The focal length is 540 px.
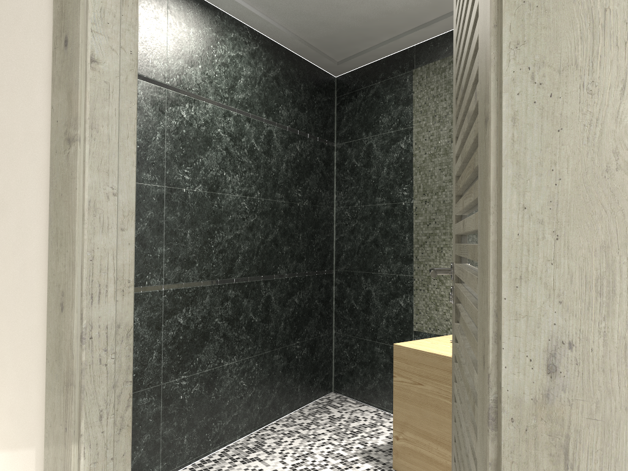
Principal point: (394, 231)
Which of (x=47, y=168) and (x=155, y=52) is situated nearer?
(x=47, y=168)

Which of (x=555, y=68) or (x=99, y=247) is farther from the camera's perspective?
(x=99, y=247)

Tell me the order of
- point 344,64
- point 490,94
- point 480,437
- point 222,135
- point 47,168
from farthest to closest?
point 344,64 > point 222,135 > point 47,168 > point 480,437 > point 490,94

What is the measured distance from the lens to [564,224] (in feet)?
2.33

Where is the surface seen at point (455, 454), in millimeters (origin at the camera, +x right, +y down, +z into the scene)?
(195, 713, 1717)

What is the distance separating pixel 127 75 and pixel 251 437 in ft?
9.20

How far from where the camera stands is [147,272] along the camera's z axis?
288 centimetres

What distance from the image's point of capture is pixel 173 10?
3.06 metres

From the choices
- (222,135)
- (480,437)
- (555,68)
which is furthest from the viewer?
(222,135)

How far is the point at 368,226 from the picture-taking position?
14.4 feet

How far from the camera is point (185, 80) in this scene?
3.14m

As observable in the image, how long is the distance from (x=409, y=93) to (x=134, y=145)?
278cm

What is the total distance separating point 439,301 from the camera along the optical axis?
3758 millimetres

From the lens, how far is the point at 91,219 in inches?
54.8

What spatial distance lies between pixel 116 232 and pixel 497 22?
1.16m

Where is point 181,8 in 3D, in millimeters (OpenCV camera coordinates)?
(-1232, -1296, 3111)

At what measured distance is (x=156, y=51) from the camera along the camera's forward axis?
294 centimetres

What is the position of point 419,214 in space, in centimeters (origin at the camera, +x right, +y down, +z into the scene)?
(18, -13, 393)

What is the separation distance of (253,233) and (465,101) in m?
2.61

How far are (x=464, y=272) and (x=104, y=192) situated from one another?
974 millimetres

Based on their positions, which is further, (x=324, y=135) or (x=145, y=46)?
(x=324, y=135)

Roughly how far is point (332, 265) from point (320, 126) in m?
1.22

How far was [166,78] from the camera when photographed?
301cm
